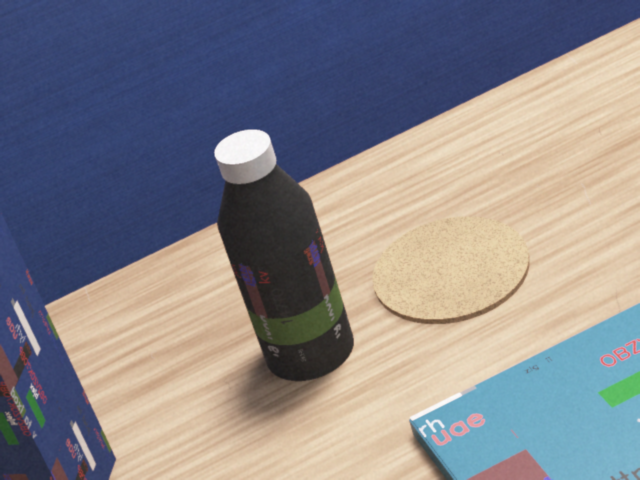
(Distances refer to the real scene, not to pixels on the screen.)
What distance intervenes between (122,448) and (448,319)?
0.652 ft

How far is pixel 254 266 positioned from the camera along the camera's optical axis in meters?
0.792

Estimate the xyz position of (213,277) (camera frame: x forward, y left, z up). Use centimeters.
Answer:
(93.8, 6.7, -2.4)

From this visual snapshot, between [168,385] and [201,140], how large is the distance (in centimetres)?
36.0

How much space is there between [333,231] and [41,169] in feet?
0.977

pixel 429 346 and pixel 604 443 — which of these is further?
pixel 429 346

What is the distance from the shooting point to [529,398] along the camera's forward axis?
0.769m

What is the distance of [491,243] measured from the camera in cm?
89.1

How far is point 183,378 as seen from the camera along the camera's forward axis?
0.868 meters

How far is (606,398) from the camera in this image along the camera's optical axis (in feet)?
2.481

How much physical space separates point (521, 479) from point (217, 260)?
297mm

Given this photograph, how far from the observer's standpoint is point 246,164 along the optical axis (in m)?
0.764

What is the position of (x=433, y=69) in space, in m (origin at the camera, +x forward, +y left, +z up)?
(1.251, -0.096, 0.144)

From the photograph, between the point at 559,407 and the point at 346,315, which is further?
the point at 346,315

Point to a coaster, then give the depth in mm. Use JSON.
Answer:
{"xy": [451, 270], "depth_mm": 880}

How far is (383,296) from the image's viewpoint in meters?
0.876

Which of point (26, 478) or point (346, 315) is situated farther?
point (346, 315)

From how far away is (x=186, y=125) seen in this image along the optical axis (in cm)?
117.4
